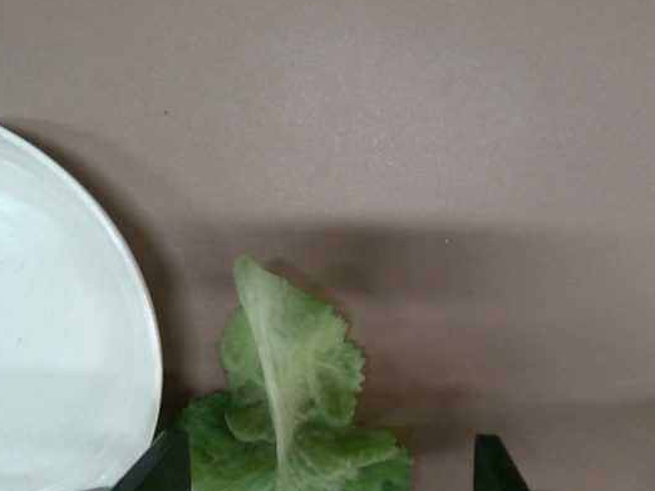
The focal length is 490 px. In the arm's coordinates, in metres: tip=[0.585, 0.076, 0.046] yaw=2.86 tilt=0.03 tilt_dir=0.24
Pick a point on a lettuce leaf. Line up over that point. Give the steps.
Lettuce leaf: at (292, 479)
Going straight down, the gripper lands at: (343, 400)
Error right in the image ≈ -0.022 m
Error up in the image ≈ -0.035 m
Image right, in the arm's axes = (cos(yaw), sin(yaw)) = (cos(2.86), sin(2.86)) = (-0.961, 0.278)
Image up, in the arm's axes = (-sin(yaw), cos(yaw)) = (-0.278, -0.961)
Move = error right × image right + error up × image up = -0.022 × (-0.961, 0.278) + (-0.035) × (-0.278, -0.961) = (0.031, 0.028) m
Goal = tip + move = (0.585, 0.076) + (0.031, 0.028) = (0.616, 0.104) m
Distance to move = √(0.031² + 0.028²) = 0.042 m
Lined up already (within 0.02 m)? 0.042 ≥ 0.02, so no
